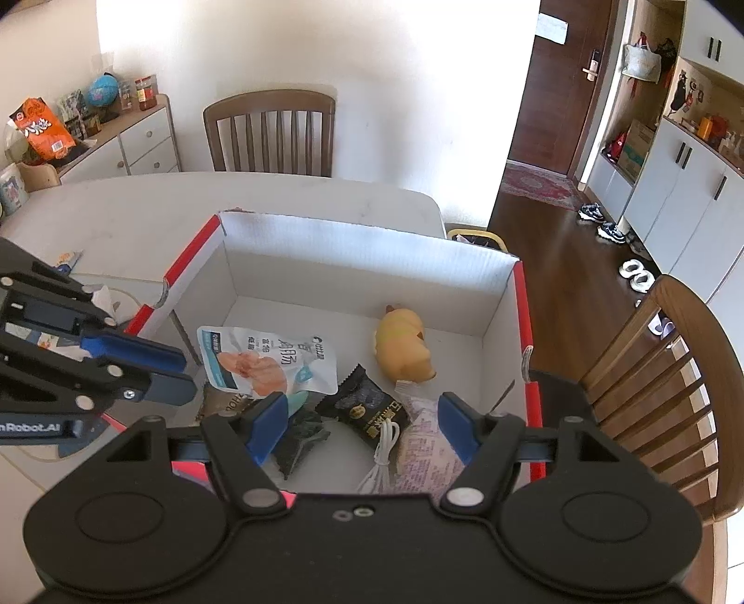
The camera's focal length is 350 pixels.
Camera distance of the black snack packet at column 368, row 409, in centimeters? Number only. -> 25.7
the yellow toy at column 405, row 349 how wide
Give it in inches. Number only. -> 1.7
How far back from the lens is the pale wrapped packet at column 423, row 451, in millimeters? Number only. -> 219
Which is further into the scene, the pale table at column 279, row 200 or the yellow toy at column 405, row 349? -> pale table
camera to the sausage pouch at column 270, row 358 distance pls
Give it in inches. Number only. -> 10.1
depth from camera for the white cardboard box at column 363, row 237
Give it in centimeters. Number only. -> 28.7
